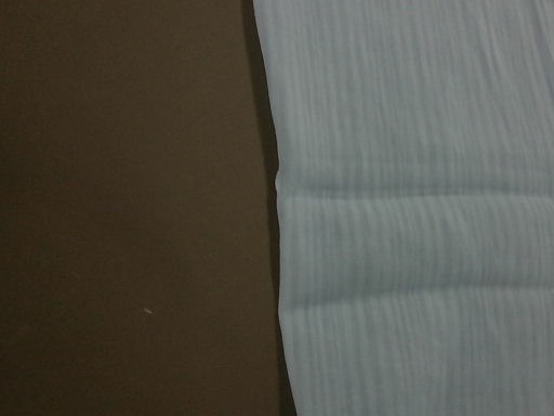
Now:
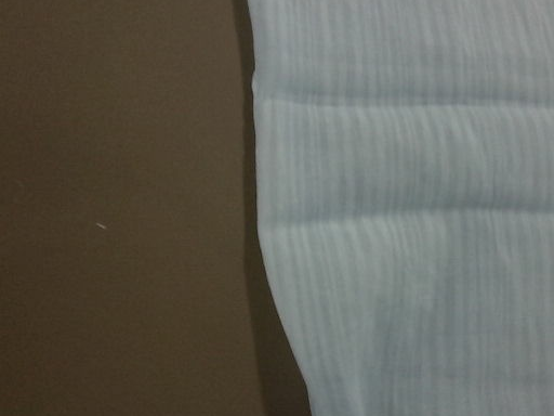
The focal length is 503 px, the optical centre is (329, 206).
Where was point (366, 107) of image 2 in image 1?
[372, 200]
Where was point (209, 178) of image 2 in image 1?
[241, 267]
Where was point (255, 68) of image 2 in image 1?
[279, 170]
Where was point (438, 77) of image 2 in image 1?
[433, 172]
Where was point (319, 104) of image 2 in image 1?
[333, 198]
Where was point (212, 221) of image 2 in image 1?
[244, 305]
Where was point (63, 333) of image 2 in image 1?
[118, 409]
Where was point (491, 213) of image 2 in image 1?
[481, 291]
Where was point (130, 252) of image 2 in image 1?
[174, 336]
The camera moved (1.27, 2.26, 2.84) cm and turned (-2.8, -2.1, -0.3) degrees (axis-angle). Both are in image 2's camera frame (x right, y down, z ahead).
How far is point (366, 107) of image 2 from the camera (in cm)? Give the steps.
In image 1: (372, 200)
Lens distortion: small
Corrected for the turn = (372, 200) rotated by (2.8, 2.1, 0.3) degrees = (391, 176)
Shift in y = 176 - 107 = 69 px
Pixels from centre = 176 - 206 = -30 px
Depth = (focal length · move down - pixels from centre · move ahead) / shift = (503 · 2.26 - (-30) · 2.84) / 69 = (1136.78 - (-85.2)) / 69 = 1221.98 / 69 = 17.7 cm
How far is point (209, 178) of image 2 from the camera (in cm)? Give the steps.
In image 1: (241, 267)
Lens distortion: small
Corrected for the turn = (241, 267) rotated by (2.8, 2.1, 0.3) degrees = (260, 241)
Shift in y = 241 - 178 = 63 px
Pixels from centre = 241 - 206 = 35 px
Depth = (focal length · move down - pixels from centre · move ahead) / shift = (503 · 2.26 - 35 · 2.84) / 63 = (1136.78 - 99.4) / 63 = 1037.38 / 63 = 16.5 cm
